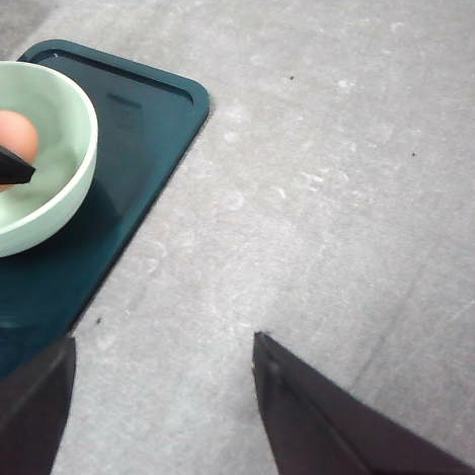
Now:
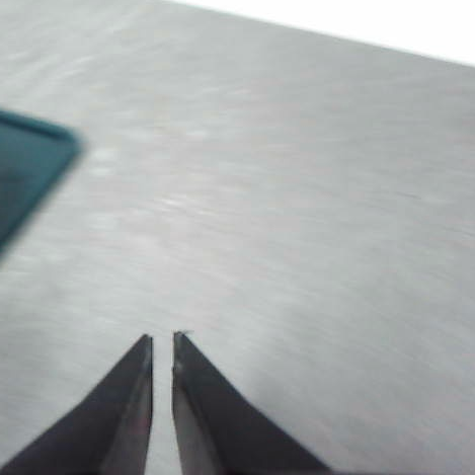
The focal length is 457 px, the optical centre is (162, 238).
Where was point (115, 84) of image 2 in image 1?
[247, 18]
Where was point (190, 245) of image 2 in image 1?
[337, 235]
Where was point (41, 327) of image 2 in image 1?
[175, 324]
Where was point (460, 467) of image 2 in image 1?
out of view
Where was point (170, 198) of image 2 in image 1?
[313, 172]
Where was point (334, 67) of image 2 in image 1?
out of view
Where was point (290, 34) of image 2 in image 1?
out of view
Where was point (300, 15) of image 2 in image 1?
out of view
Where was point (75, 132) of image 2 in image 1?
[202, 84]
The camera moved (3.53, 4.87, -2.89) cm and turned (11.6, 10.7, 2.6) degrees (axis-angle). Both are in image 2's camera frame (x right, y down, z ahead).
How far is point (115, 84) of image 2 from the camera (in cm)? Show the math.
Match in image 1: (247, 18)
Lens distortion: small
With the camera's turn undone = (247, 18) rotated by (-11.6, -10.7, -2.6) degrees = (150, 124)
Shift in y = 124 − 84 = 40 px
Pixels from centre = 124 − 238 = -114 px
Depth = (focal length × move down − pixels from centre × move ahead) ÷ shift = (457 × 4.87 − (-114) × (-2.89)) ÷ 40 = (2225.59 − 329.46) ÷ 40 = 1896.13 ÷ 40 = 47.4 cm
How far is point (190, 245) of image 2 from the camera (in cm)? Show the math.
Match in image 1: (337, 235)
Lens distortion: small
With the camera's turn undone = (337, 235) rotated by (-11.6, -10.7, -2.6) degrees = (248, 321)
Shift in y = 321 − 245 = 76 px
Pixels from centre = 321 − 238 = 83 px
Depth = (focal length × move down − pixels from centre × move ahead) ÷ shift = (457 × 4.87 − 83 × (-2.89)) ÷ 76 = (2225.59 − (-239.87)) ÷ 76 = 2465.46 ÷ 76 = 32.4 cm
